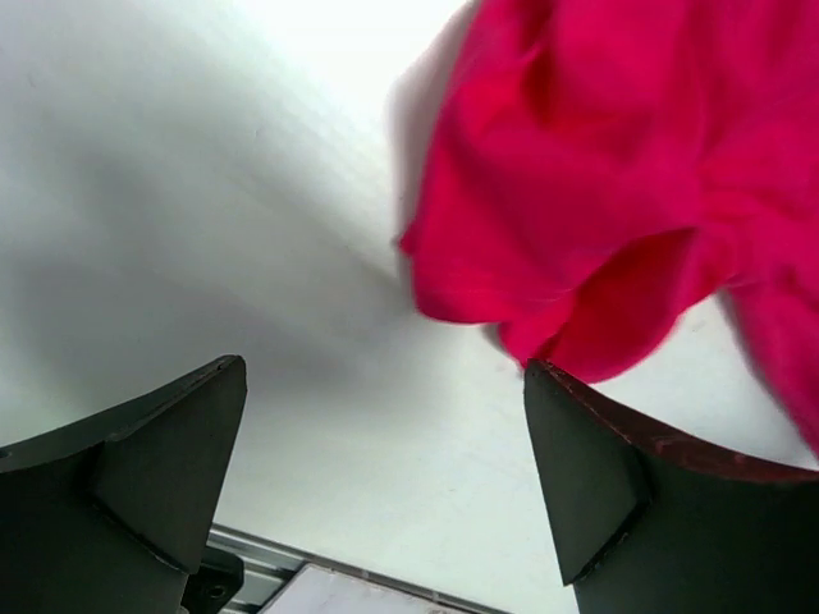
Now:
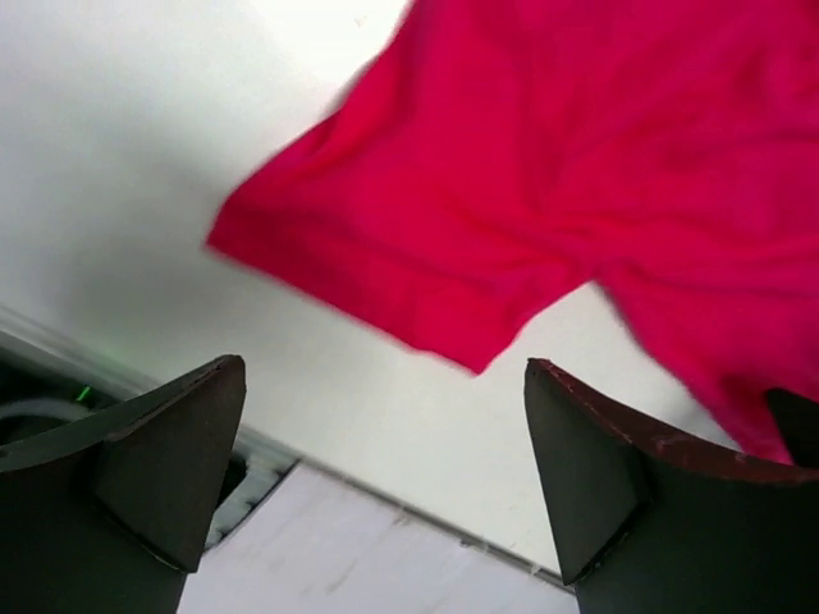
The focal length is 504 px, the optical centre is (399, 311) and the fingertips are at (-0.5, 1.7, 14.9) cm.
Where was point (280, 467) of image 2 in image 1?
[287, 571]
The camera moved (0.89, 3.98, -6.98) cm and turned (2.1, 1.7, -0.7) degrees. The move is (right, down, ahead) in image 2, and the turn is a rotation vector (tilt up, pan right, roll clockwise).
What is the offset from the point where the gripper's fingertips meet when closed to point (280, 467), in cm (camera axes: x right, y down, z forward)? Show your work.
Same point in image 1: (287, 571)
Lens distortion: small
Without the rotation = (287, 571) rotated by (-2.1, -1.7, 0.7) degrees = (265, 595)
Parallax in y = 595 - 467 = 128 px
Pixels from centre = 595 - 311 = 284 px
Depth = (focal length · move down - pixels from centre · move ahead) / parallax = (504 · 3.98 - 284 · (-6.98)) / 128 = (2005.92 - (-1982.32)) / 128 = 3988.24 / 128 = 31.2 cm
Right of the camera = (x - centre x) · depth / focal length = (280 - 399) · 31.2 / 504 = -7.4 cm
Down from the camera = (y - centre y) · depth / focal length = (467 - 311) · 31.2 / 504 = 9.7 cm
From the fingertips = (right, down, depth) - fingertips = (-7.4, 9.7, 31.2) - (-0.5, 1.7, 14.9) = (-6.9, 8.0, 16.3) cm
If I closed now, would that point be between the fingertips? no
